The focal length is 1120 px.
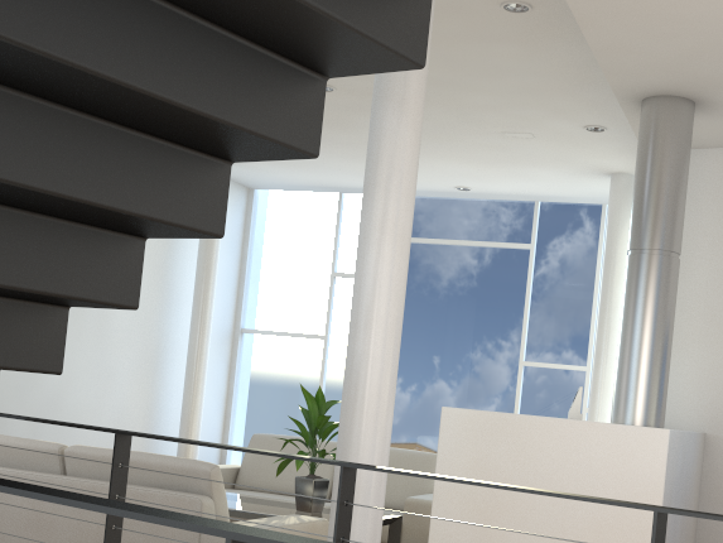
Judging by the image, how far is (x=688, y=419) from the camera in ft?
17.0

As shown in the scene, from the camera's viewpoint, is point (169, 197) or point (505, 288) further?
point (505, 288)

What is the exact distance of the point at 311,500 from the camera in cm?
518

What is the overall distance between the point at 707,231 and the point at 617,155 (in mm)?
1382

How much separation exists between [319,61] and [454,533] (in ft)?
6.20

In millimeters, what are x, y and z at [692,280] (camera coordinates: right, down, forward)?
(1581, 42, 5284)

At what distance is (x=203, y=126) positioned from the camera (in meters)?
2.19

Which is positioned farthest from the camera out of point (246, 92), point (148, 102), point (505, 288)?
point (505, 288)

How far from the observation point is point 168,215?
2357 millimetres

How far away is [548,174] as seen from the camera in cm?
729

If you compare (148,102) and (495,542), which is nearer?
(148,102)

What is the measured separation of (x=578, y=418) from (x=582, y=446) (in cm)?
150

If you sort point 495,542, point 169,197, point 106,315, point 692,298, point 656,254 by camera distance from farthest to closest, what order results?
1. point 106,315
2. point 692,298
3. point 656,254
4. point 495,542
5. point 169,197

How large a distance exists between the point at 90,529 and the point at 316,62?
2378mm

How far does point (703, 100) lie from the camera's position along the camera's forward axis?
15.1ft

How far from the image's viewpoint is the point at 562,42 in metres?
4.74

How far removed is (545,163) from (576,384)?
71.4 inches

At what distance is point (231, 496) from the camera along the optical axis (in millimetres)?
5595

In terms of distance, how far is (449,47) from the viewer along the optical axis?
4.99m

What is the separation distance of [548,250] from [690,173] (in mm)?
2814

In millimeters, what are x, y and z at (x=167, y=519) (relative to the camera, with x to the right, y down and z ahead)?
(-190, 242, 1089)

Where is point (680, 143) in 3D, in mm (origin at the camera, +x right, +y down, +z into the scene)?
(1306, -524, 4573)
